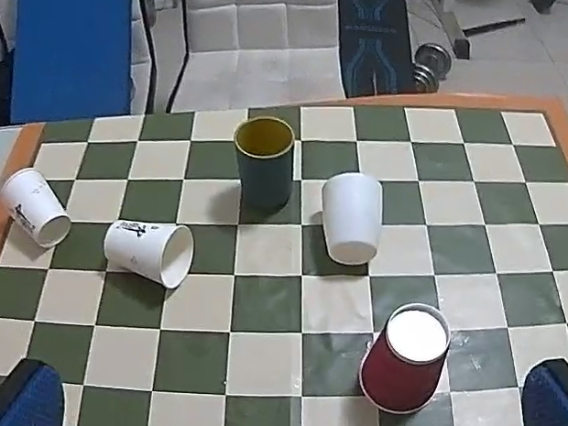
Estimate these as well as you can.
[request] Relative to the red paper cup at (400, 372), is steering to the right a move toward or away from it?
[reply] Toward.
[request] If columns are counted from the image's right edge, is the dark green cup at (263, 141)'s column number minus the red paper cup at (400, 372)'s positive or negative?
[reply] Positive.
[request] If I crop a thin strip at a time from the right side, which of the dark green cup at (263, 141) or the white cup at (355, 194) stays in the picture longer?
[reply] The dark green cup.
